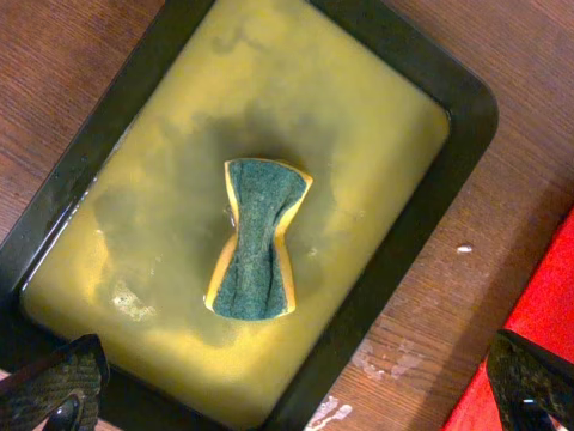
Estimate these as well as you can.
Please report the offset of the sponge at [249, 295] from the fingertips as a signed x, y, z triple in inches along the camera axes x forward, y left, z up.
(4.9, 1.1, -0.4)
